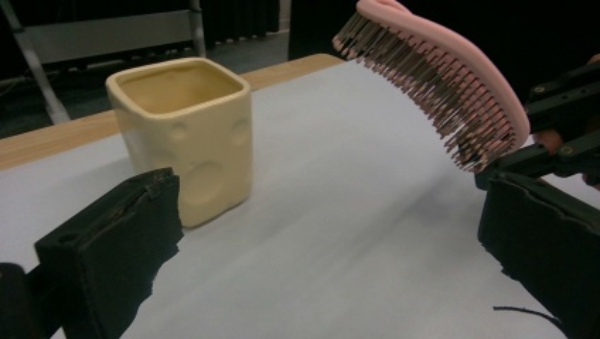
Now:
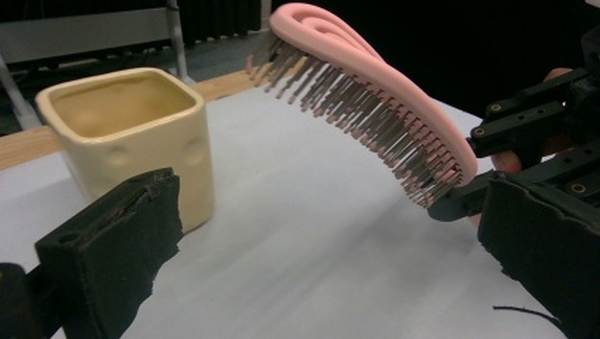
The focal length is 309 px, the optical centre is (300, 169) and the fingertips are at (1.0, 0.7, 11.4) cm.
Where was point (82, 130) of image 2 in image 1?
[149, 108]
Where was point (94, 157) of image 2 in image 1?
[159, 132]
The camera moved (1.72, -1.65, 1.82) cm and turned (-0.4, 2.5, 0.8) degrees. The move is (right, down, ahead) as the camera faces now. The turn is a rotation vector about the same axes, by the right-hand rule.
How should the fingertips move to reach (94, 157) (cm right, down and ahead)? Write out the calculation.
Match in image 1: (159, 132)
Lens distortion: small
With the camera's turn undone = (159, 132) rotated by (0.4, -2.5, -0.8) degrees = (142, 131)
Disparity in x = 142 − 94 = 48 px
Pixels from centre = 142 − 300 = -158 px
Depth = (focal length × move right − pixels from centre × move ahead) / disparity = (309 × 1.72 − (-158) × 1.82) / 48 = (531.48 − (-287.56)) / 48 = 819.04 / 48 = 17.1 cm
Right of the camera = (x − centre x) × depth / focal length = (94 − 300) × 17.1 / 309 = -11.4 cm
Down from the camera = (y − centre y) × depth / focal length = (157 − 169) × 17.1 / 309 = -0.7 cm
From the fingertips = (right, down, depth) − fingertips = (-11.4, -0.7, 17.1) − (1.0, 0.7, 11.4) = (-12.4, -1.4, 5.7) cm
Between the fingers? no
